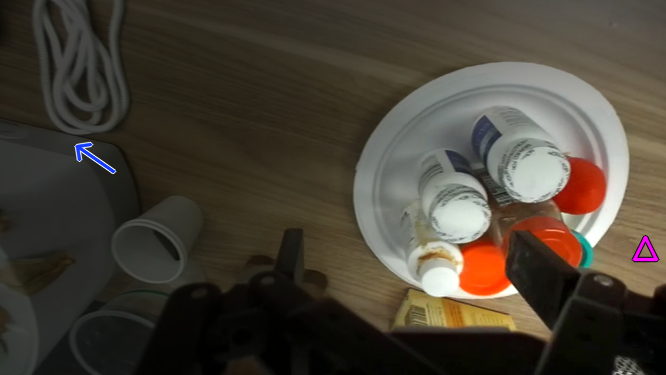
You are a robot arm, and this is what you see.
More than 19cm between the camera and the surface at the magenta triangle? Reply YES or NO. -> YES.
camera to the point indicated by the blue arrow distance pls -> 32.6cm.
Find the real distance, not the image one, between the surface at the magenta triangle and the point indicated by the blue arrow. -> 51.3cm.
